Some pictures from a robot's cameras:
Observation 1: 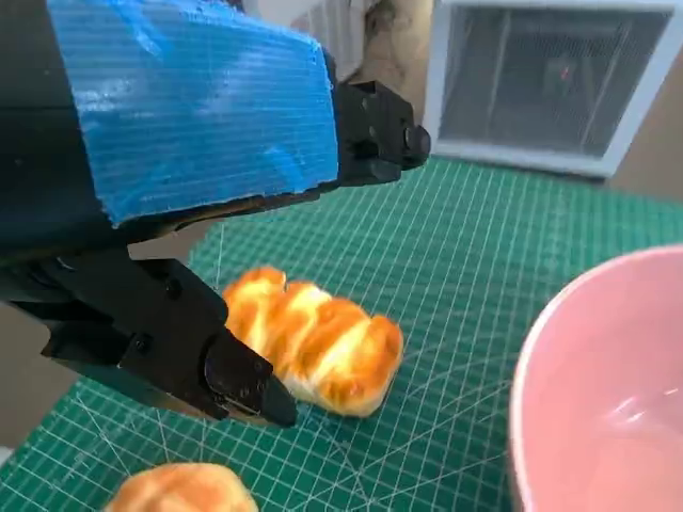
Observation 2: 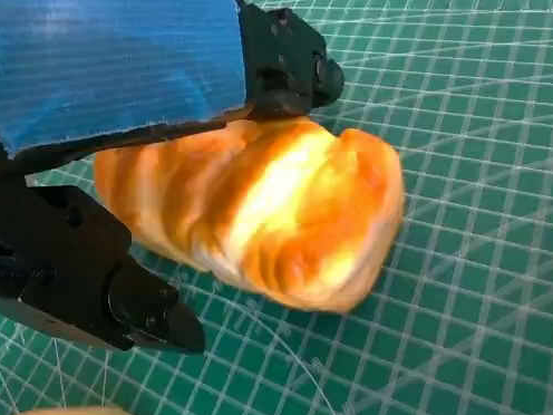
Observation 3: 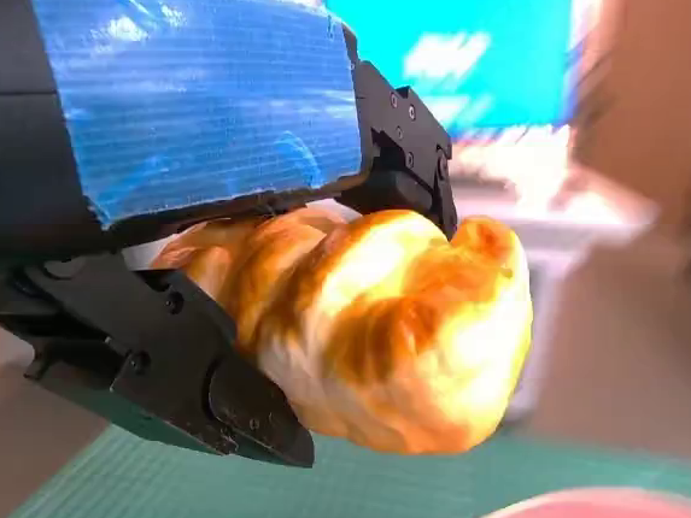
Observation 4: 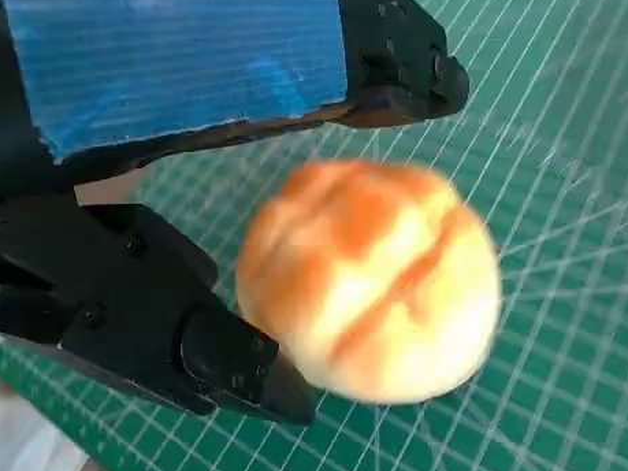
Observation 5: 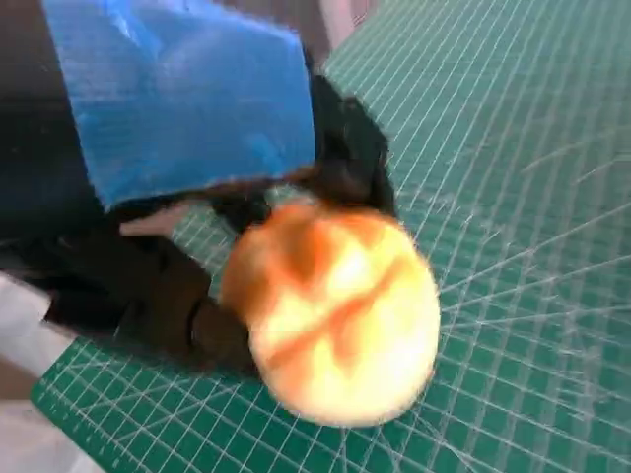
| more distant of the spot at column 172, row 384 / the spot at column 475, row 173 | spot at column 475, row 173 |
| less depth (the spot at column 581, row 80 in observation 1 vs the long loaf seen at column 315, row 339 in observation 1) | long loaf seen at column 315, row 339 in observation 1 |
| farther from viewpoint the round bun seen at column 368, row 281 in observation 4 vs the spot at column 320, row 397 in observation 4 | spot at column 320, row 397 in observation 4 |
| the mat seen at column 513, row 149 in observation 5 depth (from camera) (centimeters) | 19.3 |
